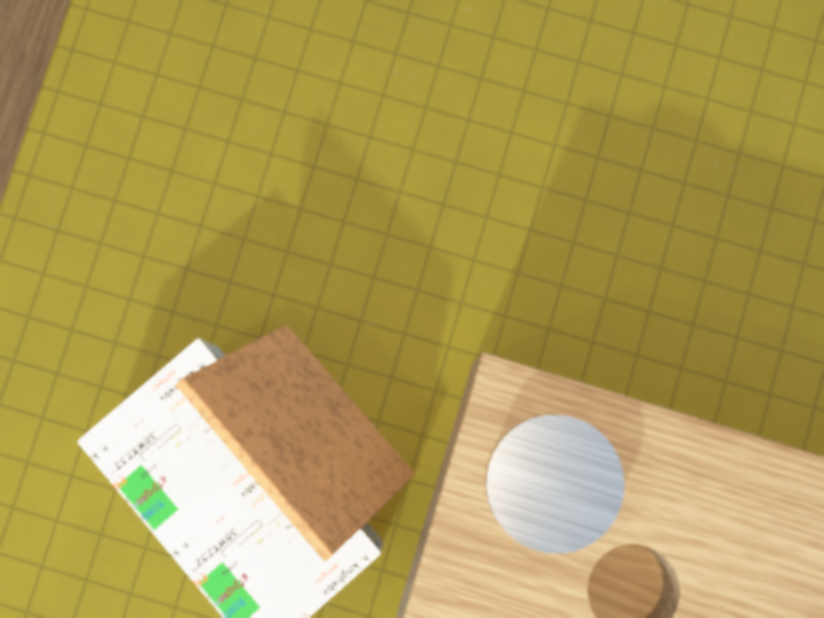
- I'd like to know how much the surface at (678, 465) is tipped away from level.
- Approximately 0 deg
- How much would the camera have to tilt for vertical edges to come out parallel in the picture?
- Approximately 84 deg
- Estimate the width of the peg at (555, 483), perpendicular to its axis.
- Approximately 52 millimeters
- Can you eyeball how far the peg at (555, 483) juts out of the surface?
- Approximately 14 millimeters
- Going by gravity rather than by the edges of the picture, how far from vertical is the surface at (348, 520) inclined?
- Approximately 30 deg
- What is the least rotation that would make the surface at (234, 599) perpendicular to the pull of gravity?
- Approximately 0 deg
